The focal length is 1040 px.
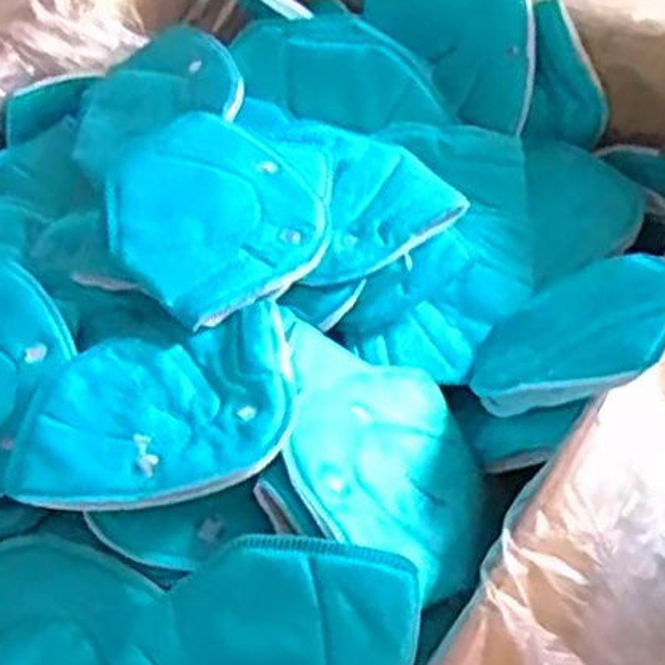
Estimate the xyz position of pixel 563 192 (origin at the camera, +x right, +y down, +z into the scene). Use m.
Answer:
(0.132, -0.080, 0.602)

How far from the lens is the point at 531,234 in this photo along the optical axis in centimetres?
57.9

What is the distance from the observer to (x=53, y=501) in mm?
412

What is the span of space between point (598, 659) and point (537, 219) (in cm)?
26.5

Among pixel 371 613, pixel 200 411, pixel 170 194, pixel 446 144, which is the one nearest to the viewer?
pixel 371 613

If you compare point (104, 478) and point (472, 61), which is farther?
point (472, 61)

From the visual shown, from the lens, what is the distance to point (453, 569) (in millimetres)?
433

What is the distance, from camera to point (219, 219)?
50.6cm

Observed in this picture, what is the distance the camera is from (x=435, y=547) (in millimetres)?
434

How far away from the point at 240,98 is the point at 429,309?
15.9cm

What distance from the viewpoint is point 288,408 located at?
0.431 metres

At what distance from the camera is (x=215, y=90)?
0.595 metres

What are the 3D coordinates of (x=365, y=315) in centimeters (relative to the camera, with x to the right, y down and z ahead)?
(1.6, -0.8, 51.7)

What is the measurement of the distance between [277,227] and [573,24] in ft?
0.758

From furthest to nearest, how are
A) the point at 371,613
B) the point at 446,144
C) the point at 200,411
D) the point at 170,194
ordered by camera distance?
the point at 446,144 → the point at 170,194 → the point at 200,411 → the point at 371,613

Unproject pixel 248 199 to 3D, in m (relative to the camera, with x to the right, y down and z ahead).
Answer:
(-0.042, -0.066, 0.517)

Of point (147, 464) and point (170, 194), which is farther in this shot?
point (170, 194)

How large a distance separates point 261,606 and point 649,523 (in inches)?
6.59

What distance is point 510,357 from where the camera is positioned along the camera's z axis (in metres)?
0.505

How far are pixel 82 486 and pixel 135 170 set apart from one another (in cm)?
18.2

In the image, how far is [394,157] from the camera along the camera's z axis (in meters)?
0.560

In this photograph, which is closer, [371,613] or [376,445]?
[371,613]

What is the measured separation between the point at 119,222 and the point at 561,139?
286mm
